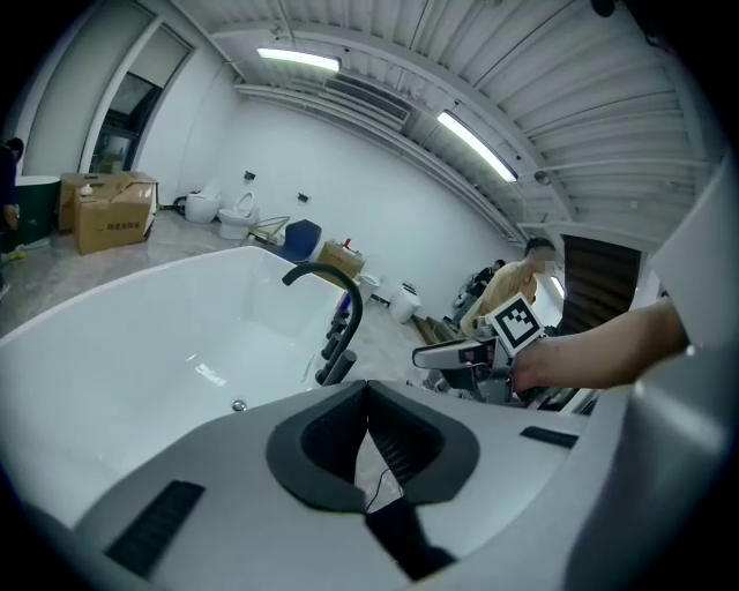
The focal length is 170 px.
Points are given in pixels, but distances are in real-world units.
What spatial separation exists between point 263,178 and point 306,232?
1878 mm

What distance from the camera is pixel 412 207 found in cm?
274.6

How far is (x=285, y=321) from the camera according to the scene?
3.552 ft

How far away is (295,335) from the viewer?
1.10 metres

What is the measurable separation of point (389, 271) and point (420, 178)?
1752 mm

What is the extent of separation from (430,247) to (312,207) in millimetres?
2195

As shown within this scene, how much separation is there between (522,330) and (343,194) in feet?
10.04

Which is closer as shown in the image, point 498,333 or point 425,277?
point 498,333

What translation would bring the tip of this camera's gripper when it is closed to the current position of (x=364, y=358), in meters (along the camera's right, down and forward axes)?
(-0.021, 0.557, 1.528)

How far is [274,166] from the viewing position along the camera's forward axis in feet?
7.80

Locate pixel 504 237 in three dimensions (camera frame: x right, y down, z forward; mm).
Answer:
(2833, -1208, 2909)

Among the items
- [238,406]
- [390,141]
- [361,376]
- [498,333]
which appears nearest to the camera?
[498,333]

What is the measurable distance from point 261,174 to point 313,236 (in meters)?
2.03

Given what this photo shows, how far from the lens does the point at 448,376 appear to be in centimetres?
27.7

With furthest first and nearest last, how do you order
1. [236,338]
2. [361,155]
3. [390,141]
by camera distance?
[361,155] → [390,141] → [236,338]

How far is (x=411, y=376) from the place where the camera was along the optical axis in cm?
170.6

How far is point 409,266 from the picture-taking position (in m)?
3.12

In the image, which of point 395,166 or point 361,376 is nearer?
point 361,376

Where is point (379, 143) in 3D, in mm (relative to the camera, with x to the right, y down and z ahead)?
(222, -2474, 2279)

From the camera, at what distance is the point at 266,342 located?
0.98 meters

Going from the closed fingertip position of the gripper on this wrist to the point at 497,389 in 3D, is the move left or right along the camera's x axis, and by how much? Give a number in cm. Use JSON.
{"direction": "right", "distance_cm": 18.8}

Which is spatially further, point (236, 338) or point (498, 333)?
point (236, 338)

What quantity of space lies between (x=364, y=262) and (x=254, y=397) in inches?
98.83

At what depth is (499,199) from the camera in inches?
94.93

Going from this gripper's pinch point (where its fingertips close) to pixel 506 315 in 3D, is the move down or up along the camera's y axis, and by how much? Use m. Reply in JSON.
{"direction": "up", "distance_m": 0.026}

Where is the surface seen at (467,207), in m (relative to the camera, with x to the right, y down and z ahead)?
(1.883, -1.654, 2.754)

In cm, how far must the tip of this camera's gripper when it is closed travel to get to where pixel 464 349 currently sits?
18.2
